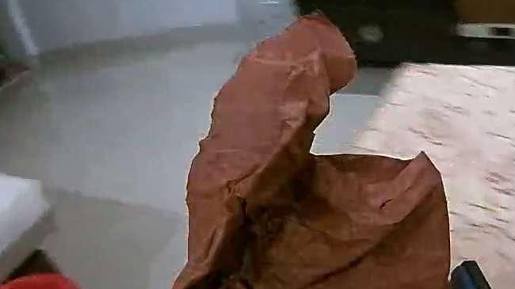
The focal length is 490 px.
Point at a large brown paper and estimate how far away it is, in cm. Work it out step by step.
Pixel: (316, 268)
Edge pixels: (183, 269), (449, 240)
Size in pixels = √((449 - 183)² + (269 - 240)²) = 268 px
Real size ≈ 5.8 cm
Depth = focal length · real size / size in pixels = 490 · 5.8 / 268 = 10.6 cm
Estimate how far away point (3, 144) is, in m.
2.053
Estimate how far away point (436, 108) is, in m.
0.550
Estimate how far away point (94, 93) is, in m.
2.236
